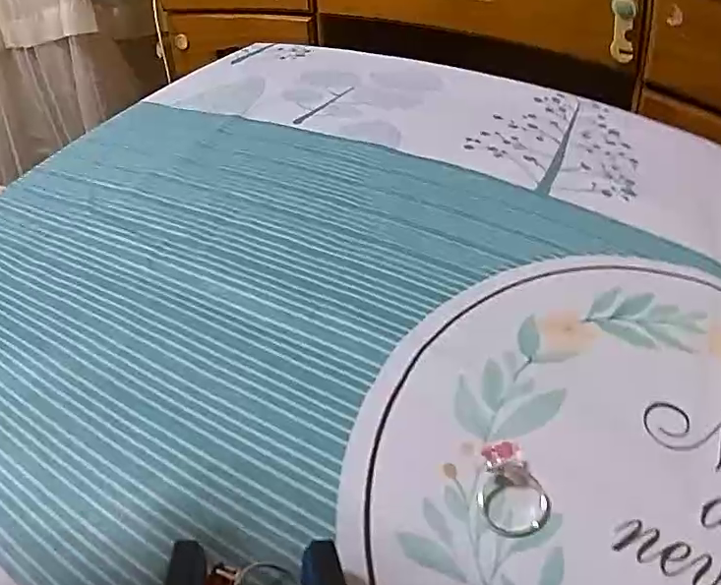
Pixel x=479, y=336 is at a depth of 17.9 cm.
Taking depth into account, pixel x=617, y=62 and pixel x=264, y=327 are 71.3 cm apart.
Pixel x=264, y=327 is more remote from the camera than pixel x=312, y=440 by 3.3 cm.
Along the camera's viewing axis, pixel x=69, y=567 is 12.0 cm out.
